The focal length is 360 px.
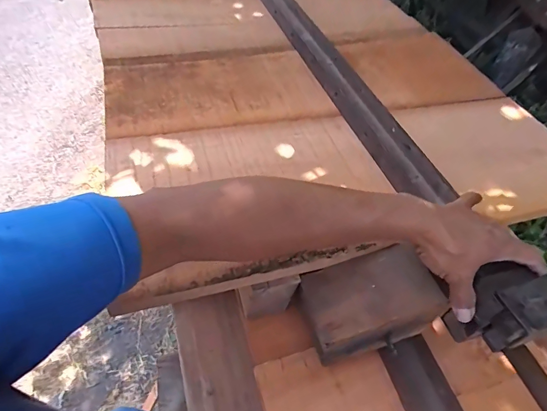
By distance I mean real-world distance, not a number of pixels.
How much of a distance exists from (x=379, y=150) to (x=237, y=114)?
215mm

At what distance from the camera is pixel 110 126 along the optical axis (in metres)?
0.504

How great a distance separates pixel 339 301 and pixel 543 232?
1.614 m

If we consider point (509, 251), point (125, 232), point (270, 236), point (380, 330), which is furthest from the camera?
point (380, 330)

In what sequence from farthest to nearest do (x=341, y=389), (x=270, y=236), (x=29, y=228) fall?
(x=341, y=389) → (x=270, y=236) → (x=29, y=228)

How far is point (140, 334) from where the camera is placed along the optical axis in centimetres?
152.0

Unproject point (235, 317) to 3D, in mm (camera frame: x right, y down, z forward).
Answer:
(-54, 159, 513)

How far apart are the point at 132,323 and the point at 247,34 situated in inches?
51.01

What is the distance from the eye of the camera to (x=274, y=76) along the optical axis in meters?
0.628

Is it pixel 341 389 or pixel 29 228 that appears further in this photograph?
pixel 341 389

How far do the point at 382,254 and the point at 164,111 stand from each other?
368mm

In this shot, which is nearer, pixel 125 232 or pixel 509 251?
pixel 125 232

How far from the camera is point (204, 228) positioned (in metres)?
0.284

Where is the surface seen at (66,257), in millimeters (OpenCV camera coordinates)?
(-133, 33, 232)

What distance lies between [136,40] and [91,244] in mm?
600

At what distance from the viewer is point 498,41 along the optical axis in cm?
223.8

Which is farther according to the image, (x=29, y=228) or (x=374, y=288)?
(x=374, y=288)

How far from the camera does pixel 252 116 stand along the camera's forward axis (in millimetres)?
543

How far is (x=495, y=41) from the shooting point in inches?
88.88

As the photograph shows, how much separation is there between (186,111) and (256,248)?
31.8cm

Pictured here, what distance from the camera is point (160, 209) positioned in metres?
0.281

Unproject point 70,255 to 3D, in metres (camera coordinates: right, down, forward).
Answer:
(-0.131, 0.032, 0.234)

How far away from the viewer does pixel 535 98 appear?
210.3cm
